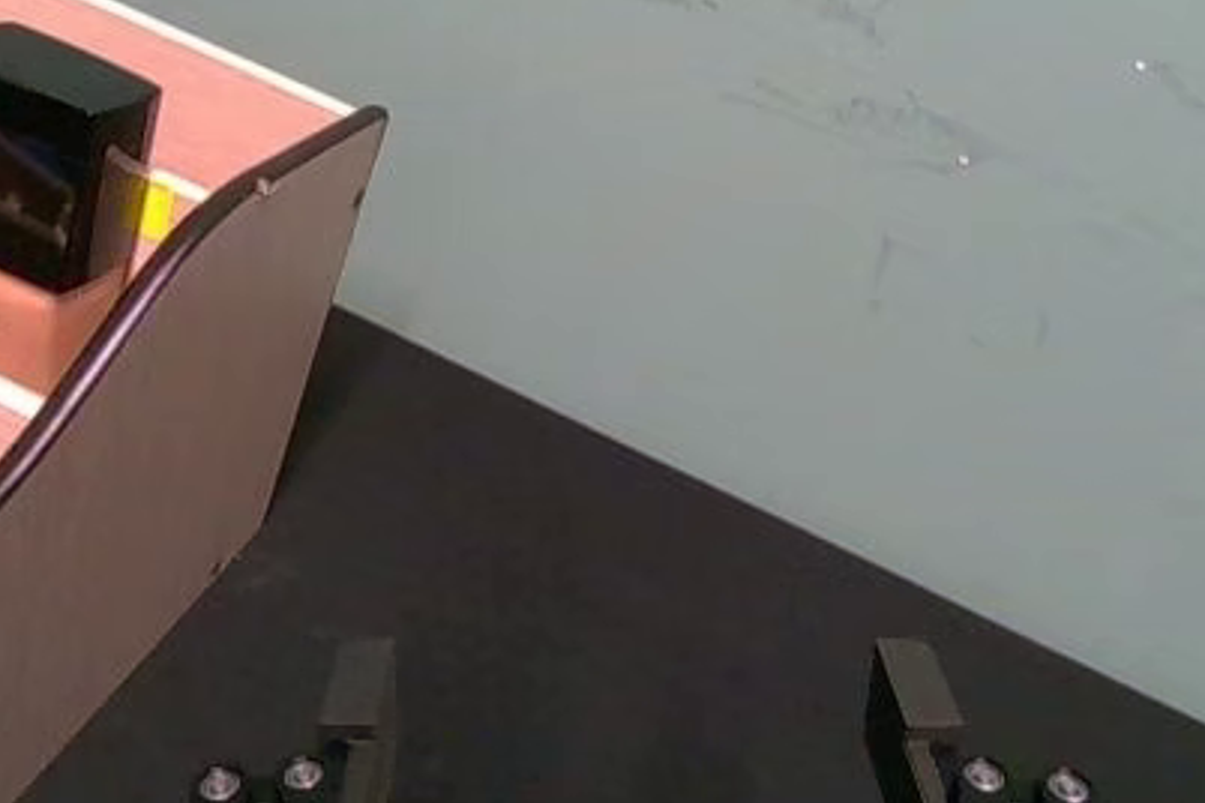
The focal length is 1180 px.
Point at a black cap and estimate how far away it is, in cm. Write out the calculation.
Position in the image: (31, 127)
Opposite edges: (10, 271), (49, 37)
Size in pixels = √((49 - 10)² + (271 - 37)²) = 237 px
Real size ≈ 4.7 cm
Depth = focal length × real size / size in pixels = 1180 × 4.7 / 237 = 23.4 cm
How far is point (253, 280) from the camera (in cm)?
25.5
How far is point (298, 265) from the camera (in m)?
0.279
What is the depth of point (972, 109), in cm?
40.5
